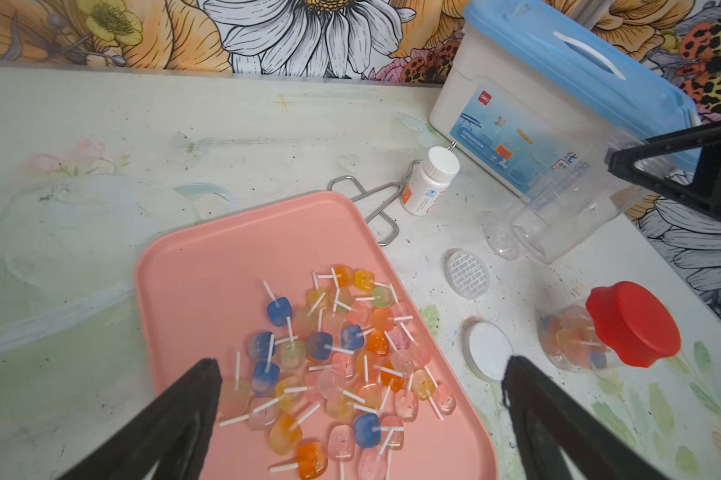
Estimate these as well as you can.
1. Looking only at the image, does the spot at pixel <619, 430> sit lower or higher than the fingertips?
In the image, the spot at pixel <619, 430> appears lower than the fingertips.
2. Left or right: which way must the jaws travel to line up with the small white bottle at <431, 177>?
Right, that's it.
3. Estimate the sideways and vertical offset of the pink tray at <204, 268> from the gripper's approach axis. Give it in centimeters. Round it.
To line the gripper up with the pink tray at <204, 268> in its own frame, it should move 15 centimeters to the left and 8 centimeters down.
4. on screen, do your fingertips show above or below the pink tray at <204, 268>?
The fingertips appear below the pink tray at <204, 268> in the photo.
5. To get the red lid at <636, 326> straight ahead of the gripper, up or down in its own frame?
In the tool frame, pointing straight at the red lid at <636, 326> requires the gripper to move down.
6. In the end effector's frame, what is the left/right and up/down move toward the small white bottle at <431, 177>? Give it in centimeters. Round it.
The alignment correction needed for the small white bottle at <431, 177> in the gripper frame is 8 centimeters to the right and 4 centimeters down.
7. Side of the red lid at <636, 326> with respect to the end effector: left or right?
The answer is right.
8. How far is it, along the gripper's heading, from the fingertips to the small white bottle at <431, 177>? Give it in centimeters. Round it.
Approximately 26 centimeters.
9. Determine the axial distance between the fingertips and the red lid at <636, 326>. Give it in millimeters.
Approx. 127 millimeters.
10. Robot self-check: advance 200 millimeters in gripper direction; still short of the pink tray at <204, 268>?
no
